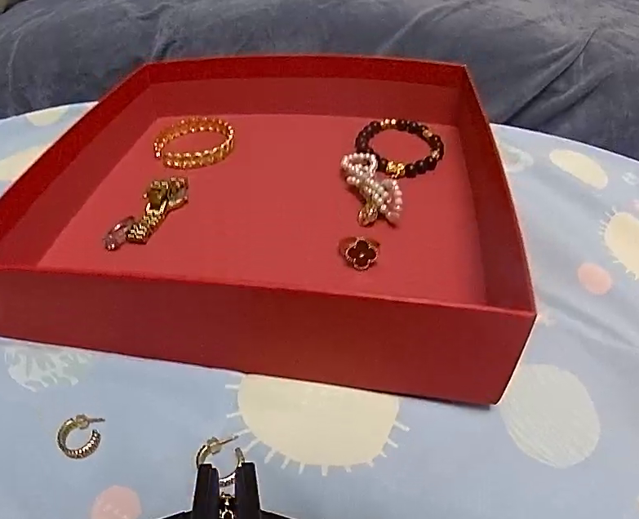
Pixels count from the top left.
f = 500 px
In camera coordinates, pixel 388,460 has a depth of 17 cm.
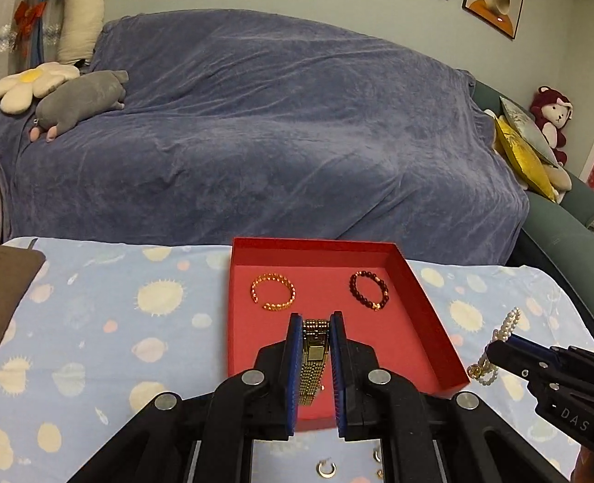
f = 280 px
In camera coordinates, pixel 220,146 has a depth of 77 cm.
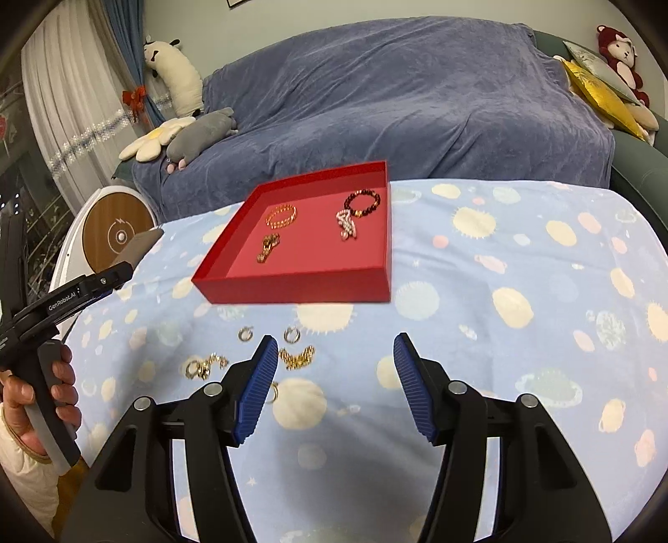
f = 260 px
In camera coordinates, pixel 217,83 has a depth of 120 cm.
